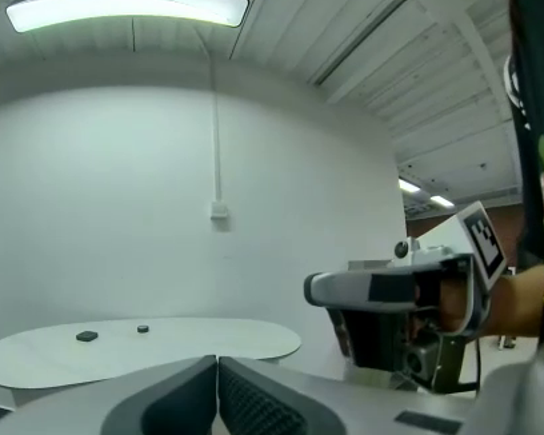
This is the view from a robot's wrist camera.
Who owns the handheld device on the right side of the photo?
The photo can't show who owns that device.
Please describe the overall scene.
This is an indoor space with a plain white wall, a white ribbed ceiling and a white table with rounded ends that holds two small dark objects. Dark gripper fingers show at the bottom edge, and on the right a person's arm reaches toward a grey and black device with a black-and-white marker on it.
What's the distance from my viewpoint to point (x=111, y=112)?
37.3 inches or so.
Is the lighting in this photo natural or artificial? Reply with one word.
Artificial
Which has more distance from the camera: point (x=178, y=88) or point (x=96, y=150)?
Point (x=178, y=88).
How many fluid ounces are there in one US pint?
There are 16 US fluid ounces in one US pint.
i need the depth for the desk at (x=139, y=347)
Somewhere near 19.4 inches.
